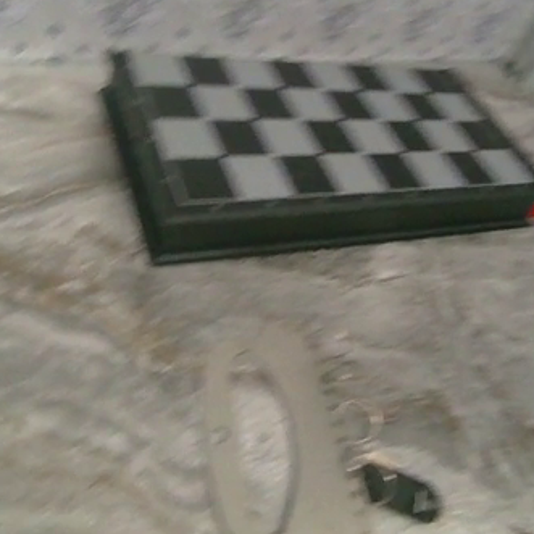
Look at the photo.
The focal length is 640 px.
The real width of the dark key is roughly 0.9 inches.
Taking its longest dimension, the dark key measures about 2.1 inches.
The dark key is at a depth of 13.5 inches.
